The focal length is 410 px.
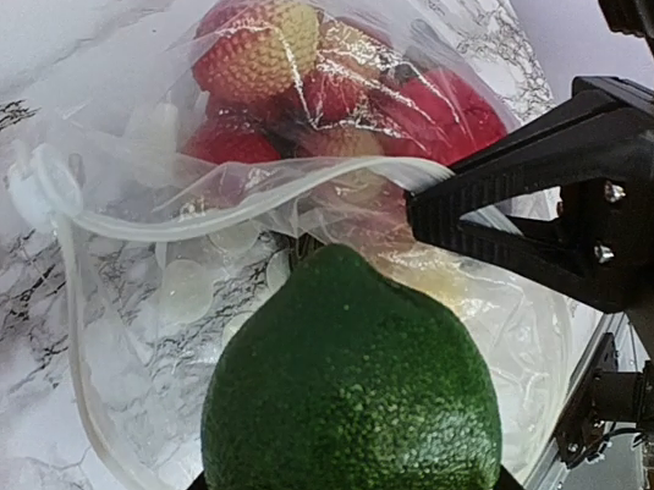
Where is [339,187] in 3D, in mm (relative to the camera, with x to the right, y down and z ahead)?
(4, -18, 130)

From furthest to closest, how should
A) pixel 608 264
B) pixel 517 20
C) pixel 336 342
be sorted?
pixel 517 20, pixel 608 264, pixel 336 342

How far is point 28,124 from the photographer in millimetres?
153

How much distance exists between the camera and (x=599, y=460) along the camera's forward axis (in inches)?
16.40

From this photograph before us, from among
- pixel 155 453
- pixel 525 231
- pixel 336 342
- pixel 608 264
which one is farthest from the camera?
pixel 155 453

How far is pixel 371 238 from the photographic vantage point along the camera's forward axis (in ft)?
0.45

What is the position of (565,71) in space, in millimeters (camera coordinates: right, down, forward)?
(323, -239, 464)

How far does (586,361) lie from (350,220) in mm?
442

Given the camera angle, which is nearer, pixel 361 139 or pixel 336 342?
pixel 336 342

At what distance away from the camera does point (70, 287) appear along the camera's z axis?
0.516ft

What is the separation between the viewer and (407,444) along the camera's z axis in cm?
5.6

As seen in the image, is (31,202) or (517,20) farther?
(517,20)

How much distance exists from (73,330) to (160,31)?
160 millimetres

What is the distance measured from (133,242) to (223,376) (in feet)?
0.43

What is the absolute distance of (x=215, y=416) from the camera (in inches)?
2.57

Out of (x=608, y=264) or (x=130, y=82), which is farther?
(x=130, y=82)

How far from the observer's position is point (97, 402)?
0.15 meters

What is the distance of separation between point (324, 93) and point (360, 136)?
0.02 meters

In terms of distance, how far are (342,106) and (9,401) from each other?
0.18m

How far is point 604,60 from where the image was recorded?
42.4 centimetres

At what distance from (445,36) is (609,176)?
1.011 feet

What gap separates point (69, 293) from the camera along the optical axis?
156mm

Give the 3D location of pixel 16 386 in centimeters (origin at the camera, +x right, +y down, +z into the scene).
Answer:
(-13.4, 6.0, 13.6)
